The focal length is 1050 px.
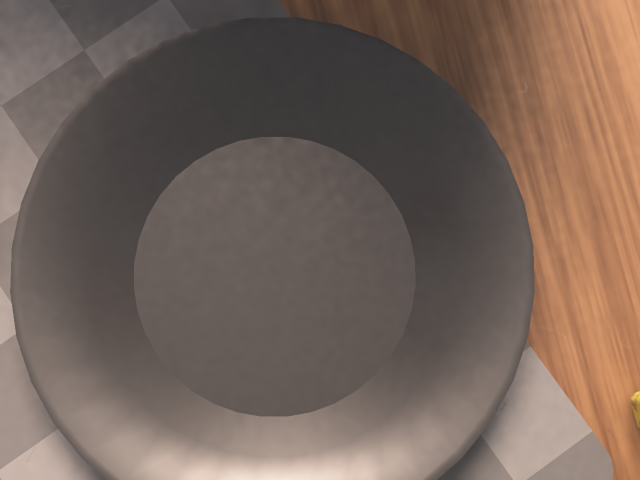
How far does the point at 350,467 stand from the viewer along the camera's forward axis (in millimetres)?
326

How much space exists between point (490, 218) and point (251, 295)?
0.264 ft

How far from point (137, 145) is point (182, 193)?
2.1 cm

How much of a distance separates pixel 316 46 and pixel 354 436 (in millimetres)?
125

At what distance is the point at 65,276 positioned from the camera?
1.091 feet

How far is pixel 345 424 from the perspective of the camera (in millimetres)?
333

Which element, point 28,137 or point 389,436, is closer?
point 389,436

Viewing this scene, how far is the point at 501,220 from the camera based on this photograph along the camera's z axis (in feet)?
1.091

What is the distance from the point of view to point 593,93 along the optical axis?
1.176 ft

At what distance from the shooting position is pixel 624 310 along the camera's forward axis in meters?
0.349

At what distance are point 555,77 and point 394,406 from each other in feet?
0.409

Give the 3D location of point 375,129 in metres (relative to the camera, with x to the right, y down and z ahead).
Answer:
(0.018, -0.036, 0.344)

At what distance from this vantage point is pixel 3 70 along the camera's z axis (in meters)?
0.355

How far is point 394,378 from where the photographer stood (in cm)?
33.6

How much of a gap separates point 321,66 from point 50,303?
0.114m

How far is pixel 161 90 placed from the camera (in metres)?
0.339

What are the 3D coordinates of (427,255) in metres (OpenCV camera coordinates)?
(0.035, 0.005, 0.342)

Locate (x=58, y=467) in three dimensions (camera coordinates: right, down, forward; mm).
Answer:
(-84, 73, 338)

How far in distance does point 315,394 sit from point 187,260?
2.36 inches
